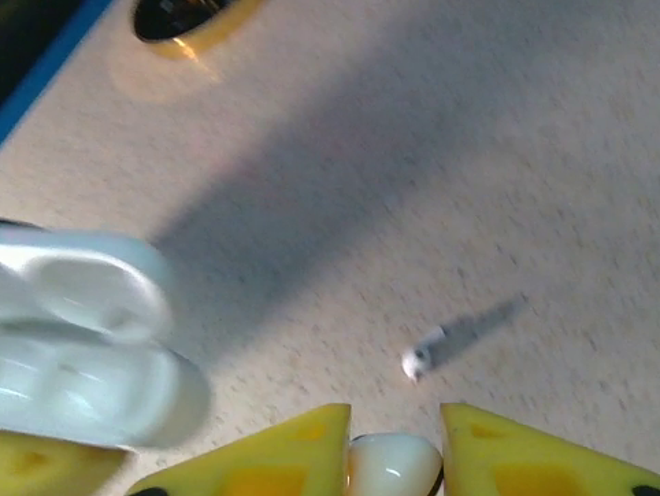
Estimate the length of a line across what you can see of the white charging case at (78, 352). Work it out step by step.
True size ≈ 4.0 cm
Endpoints: (78, 232), (78, 441)
Size in pixels = 441 - 232 = 209 px
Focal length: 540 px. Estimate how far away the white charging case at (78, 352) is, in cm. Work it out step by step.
Depth = focal length × true size / size in pixels = 540 × 4.0 / 209 = 10.3 cm
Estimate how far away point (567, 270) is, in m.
0.295
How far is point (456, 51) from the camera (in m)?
0.392
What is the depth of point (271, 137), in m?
0.422
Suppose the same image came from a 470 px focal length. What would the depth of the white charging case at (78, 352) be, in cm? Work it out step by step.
Depth = focal length × true size / size in pixels = 470 × 4.0 / 209 = 9.0 cm
